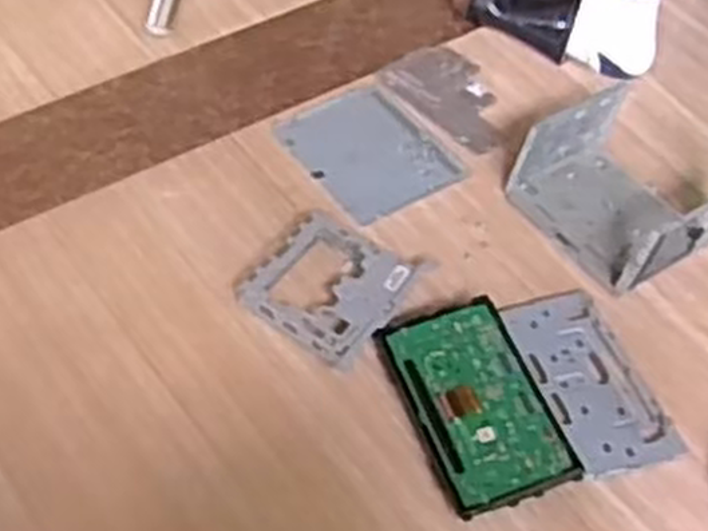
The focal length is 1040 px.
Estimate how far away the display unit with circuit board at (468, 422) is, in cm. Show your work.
Endpoints: (435, 311), (522, 502)
Real size ≈ 19.6 cm
Size in pixels = √((522 − 435)² + (502 − 311)²) = 210 px
Depth = focal length × real size ÷ size in pixels = 1040 × 19.6 ÷ 210 = 97.1 cm
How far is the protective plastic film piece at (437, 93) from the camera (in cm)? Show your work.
Endpoints: (389, 64), (495, 149)
Real size ≈ 16.0 cm
Size in pixels = √((495 − 389)² + (149 − 64)²) = 136 px
Depth = focal length × real size ÷ size in pixels = 1040 × 16.0 ÷ 136 = 122.4 cm
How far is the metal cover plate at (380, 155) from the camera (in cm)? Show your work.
Endpoints: (275, 131), (463, 173)
Real size ≈ 21.8 cm
Size in pixels = √((463 − 275)² + (173 − 131)²) = 193 px
Depth = focal length × real size ÷ size in pixels = 1040 × 21.8 ÷ 193 = 117.5 cm
